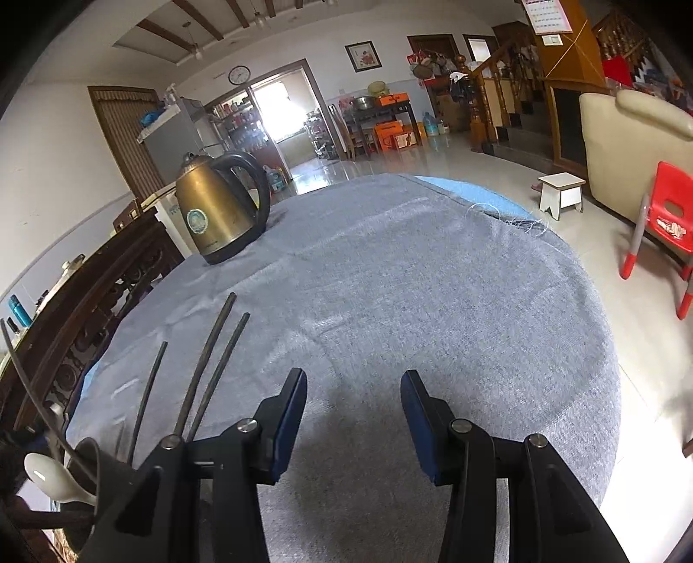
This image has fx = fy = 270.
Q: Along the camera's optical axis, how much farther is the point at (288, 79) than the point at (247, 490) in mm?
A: 3108
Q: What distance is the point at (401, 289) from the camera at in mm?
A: 239
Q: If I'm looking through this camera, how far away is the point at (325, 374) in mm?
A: 197
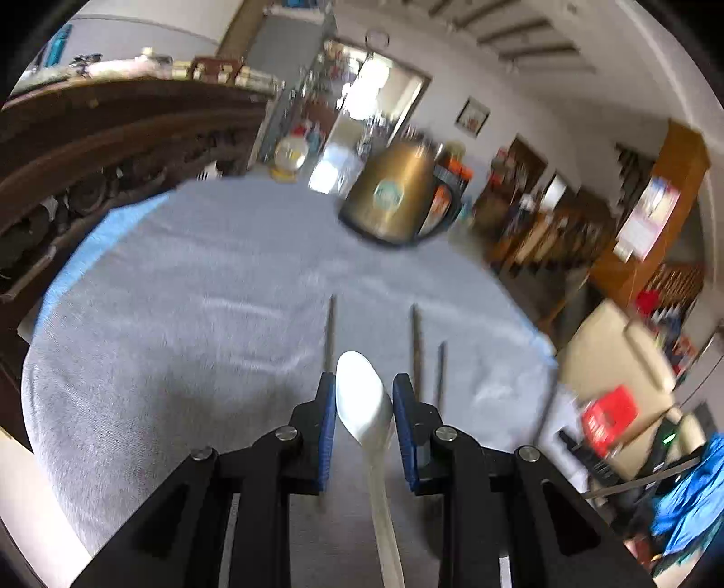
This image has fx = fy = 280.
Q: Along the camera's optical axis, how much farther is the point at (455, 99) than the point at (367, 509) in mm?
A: 3184
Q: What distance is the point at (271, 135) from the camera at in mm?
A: 2246
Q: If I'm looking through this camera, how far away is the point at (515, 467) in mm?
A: 60
